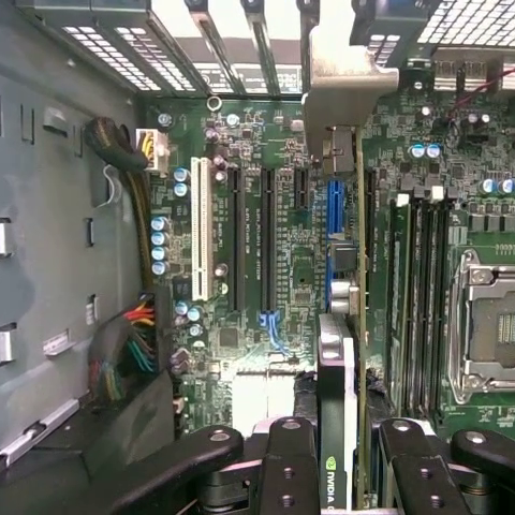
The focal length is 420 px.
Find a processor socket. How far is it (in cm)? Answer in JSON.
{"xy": [508, 308], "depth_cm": 27.3}
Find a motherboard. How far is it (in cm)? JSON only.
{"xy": [508, 211], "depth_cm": 26.9}
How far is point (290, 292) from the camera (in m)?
0.271
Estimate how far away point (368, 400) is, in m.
0.134
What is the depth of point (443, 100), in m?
0.260
